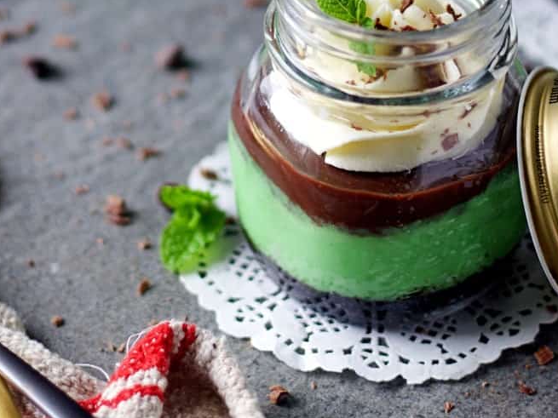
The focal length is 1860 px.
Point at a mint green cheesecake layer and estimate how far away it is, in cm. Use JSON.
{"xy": [380, 251], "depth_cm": 43.4}
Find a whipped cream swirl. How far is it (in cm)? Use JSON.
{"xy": [388, 123], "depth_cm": 42.7}
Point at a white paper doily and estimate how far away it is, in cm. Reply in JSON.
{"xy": [358, 320], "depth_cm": 45.7}
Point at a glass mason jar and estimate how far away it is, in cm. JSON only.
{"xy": [382, 118], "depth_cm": 42.6}
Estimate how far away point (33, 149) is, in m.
0.514
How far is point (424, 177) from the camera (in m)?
0.427
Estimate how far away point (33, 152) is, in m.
0.513
